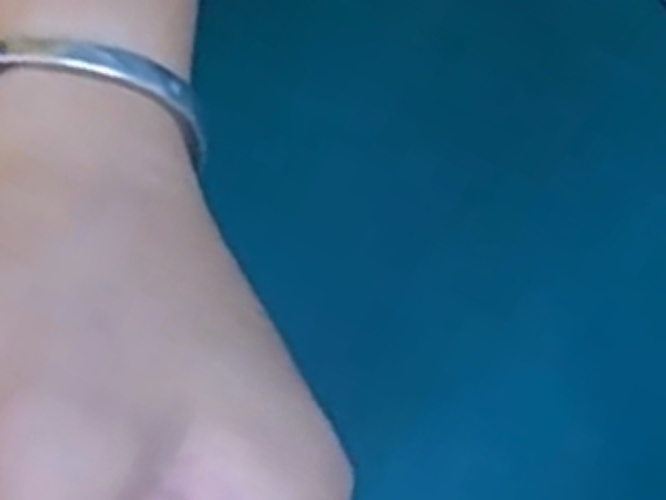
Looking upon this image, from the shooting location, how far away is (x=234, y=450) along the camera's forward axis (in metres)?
0.187

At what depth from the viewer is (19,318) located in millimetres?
174

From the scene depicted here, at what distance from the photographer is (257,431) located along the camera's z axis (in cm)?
18.9

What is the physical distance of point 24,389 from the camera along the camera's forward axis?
170 mm
